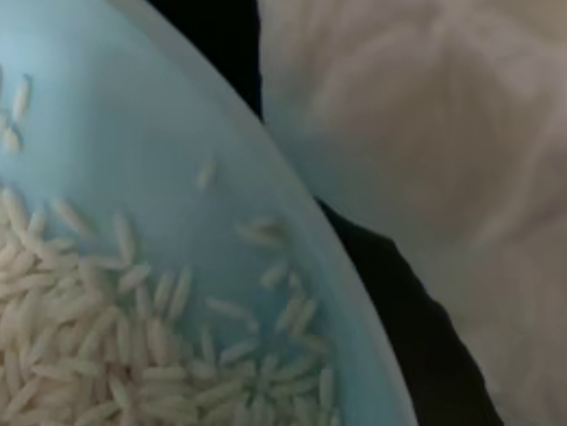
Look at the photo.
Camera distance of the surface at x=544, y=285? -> 66 mm
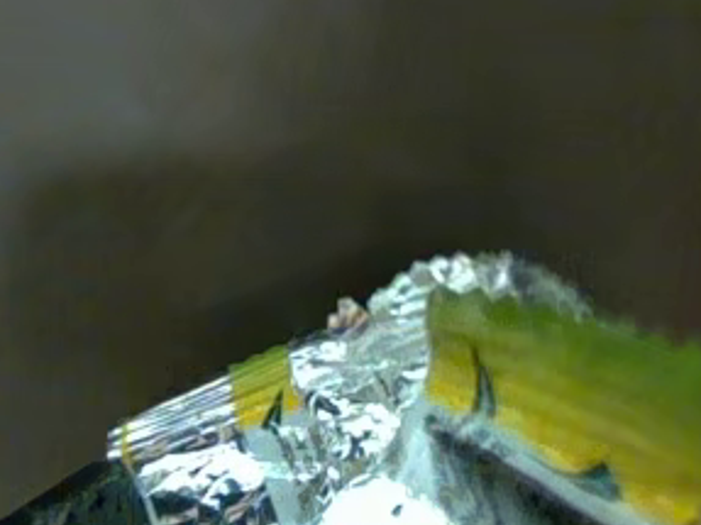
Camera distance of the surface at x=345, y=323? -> 112 mm
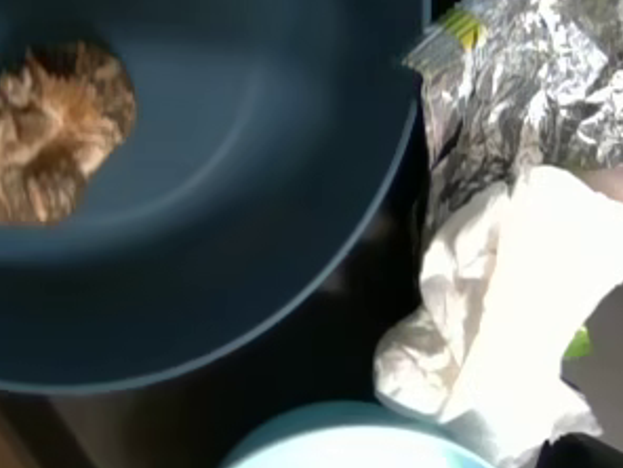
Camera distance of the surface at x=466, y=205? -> 185 mm
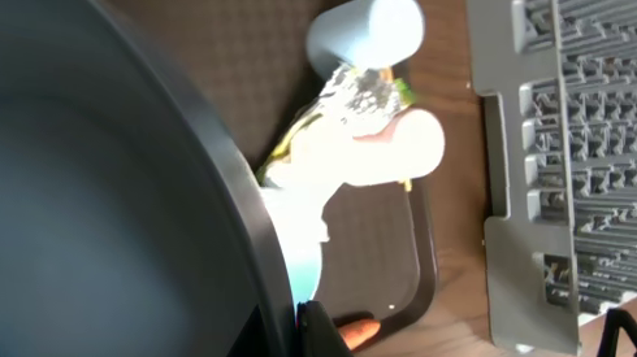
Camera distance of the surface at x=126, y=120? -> 114 mm
